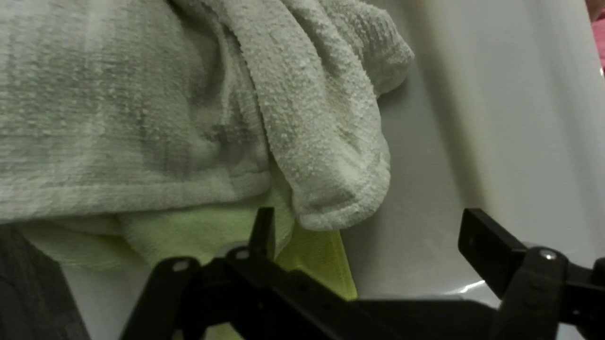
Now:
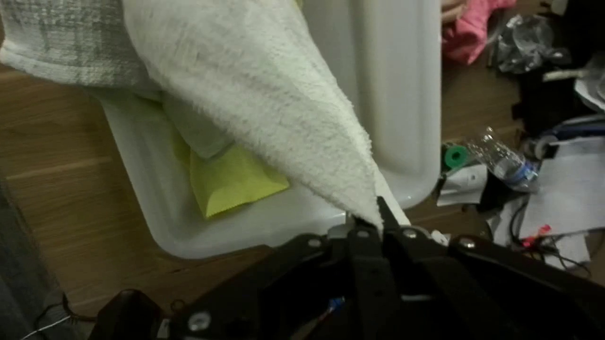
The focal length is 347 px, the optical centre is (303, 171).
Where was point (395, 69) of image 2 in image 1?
[515, 143]
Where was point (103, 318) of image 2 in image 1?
out of view
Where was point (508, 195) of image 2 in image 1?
out of view
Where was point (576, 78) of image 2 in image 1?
out of view
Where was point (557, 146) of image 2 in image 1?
out of view
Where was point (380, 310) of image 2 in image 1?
on the gripper
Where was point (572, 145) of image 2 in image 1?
out of view
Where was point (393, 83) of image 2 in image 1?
[516, 165]
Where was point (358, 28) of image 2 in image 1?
[439, 93]
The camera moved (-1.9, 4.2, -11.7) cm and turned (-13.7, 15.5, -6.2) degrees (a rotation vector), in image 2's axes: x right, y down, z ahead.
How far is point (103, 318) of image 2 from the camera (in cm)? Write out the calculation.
Match in image 1: out of view, so can't triangulate
Depth ≈ 69.5 cm
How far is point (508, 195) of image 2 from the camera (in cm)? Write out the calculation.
Match in image 1: out of view, so can't triangulate
Depth ≈ 76.9 cm
